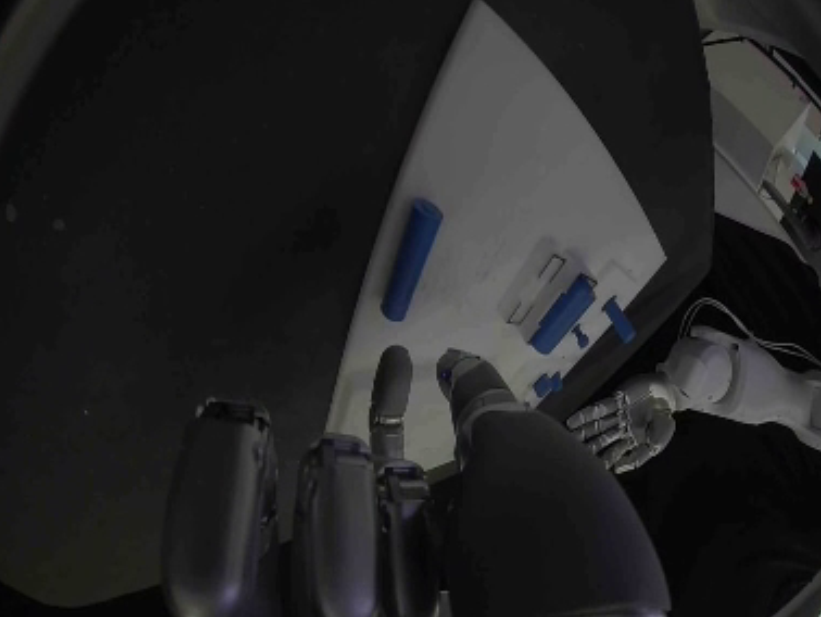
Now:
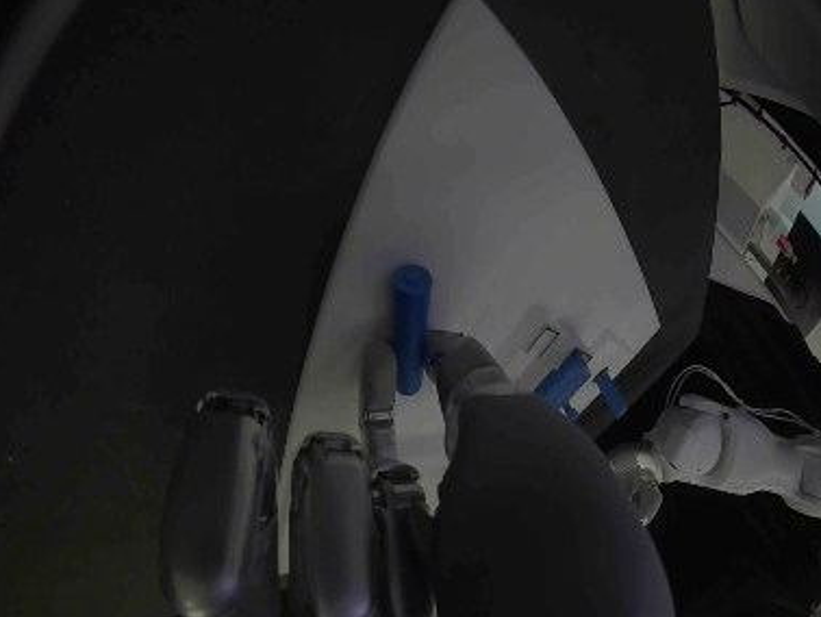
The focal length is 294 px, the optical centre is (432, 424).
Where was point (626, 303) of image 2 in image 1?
[629, 235]
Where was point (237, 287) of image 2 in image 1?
[311, 234]
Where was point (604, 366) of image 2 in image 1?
[613, 294]
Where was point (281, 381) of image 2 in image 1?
[340, 310]
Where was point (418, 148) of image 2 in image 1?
[448, 121]
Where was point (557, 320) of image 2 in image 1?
[564, 249]
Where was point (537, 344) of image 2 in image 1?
[547, 270]
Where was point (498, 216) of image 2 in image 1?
[510, 166]
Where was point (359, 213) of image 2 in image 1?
[406, 172]
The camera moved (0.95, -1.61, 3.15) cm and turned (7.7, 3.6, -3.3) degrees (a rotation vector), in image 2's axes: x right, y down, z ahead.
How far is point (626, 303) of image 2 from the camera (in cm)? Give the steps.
In image 1: (629, 235)
Lens distortion: too large to triangulate
Depth ≈ 20.8 cm
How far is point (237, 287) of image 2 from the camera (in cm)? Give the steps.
In image 1: (311, 234)
Lens distortion: too large to triangulate
Depth ≈ 7.9 cm
